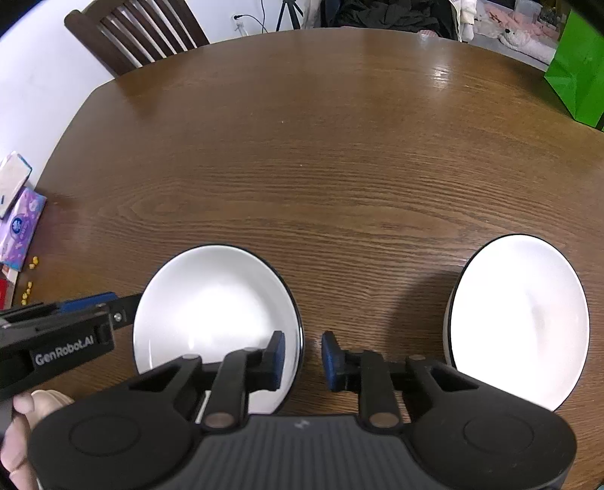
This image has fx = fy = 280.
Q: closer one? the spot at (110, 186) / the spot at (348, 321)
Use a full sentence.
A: Out of the spot at (110, 186) and the spot at (348, 321), closest to the camera is the spot at (348, 321).
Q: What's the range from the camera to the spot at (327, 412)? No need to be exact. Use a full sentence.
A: The range from the camera to the spot at (327, 412) is 19 cm.
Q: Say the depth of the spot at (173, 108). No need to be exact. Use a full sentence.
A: The camera's distance to the spot at (173, 108) comes out to 31 cm.
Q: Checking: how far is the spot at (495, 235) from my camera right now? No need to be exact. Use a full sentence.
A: The spot at (495, 235) has a depth from the camera of 20 cm.
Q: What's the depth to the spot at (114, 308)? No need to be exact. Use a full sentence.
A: The image puts the spot at (114, 308) at a depth of 15 cm.
